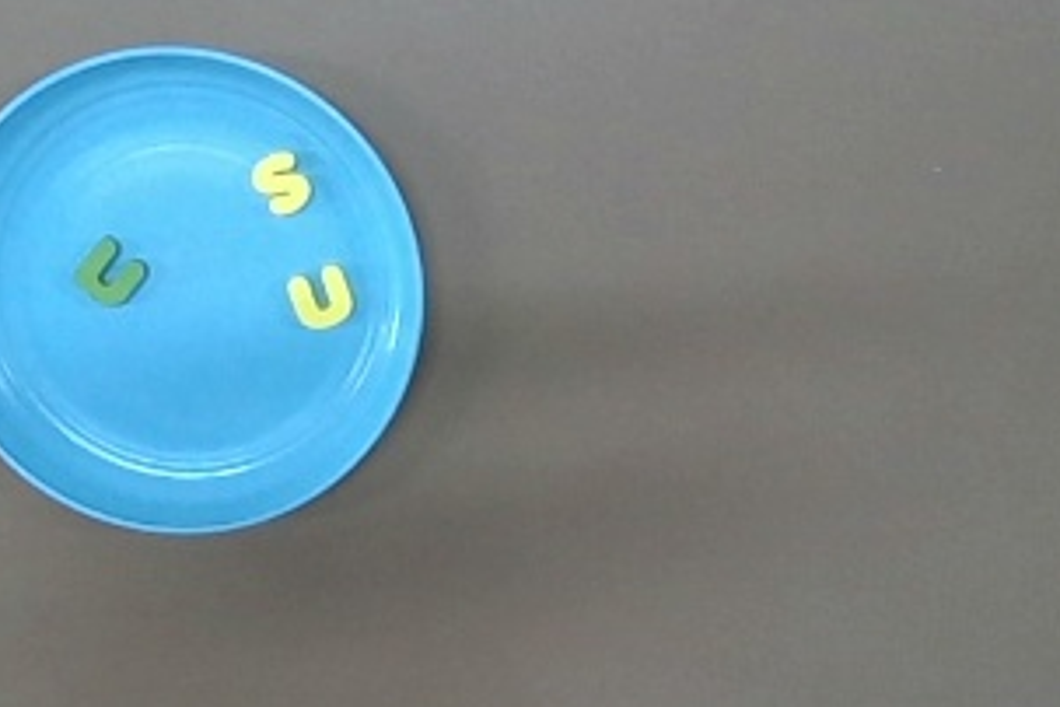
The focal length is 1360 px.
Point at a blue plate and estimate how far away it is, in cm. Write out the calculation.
Pixel: (159, 351)
Opposite edges: (176, 50), (176, 530)
Size in pixels = 530 - 50 = 480 px
Real size ≈ 19.5 cm
Depth = focal length · real size / size in pixels = 1360 · 19.5 / 480 = 55.2 cm
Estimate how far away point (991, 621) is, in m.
0.59
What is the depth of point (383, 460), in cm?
57.8
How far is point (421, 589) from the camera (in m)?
0.59
